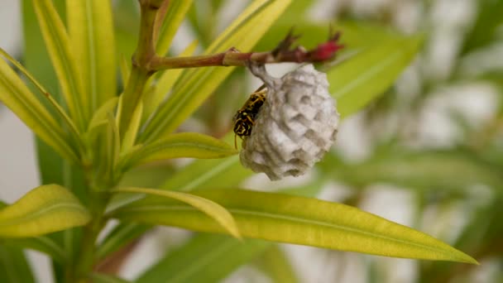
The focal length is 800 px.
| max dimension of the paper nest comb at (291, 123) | 31mm. |
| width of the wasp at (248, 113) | 5mm. |
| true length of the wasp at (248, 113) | 20mm. |
